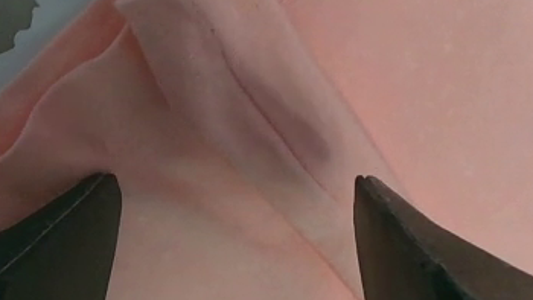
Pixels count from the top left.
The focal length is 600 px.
gap between jaw tips and the pink cloth seen at <481, 11>?
Options: 0.098m | 0.160m
0.098m
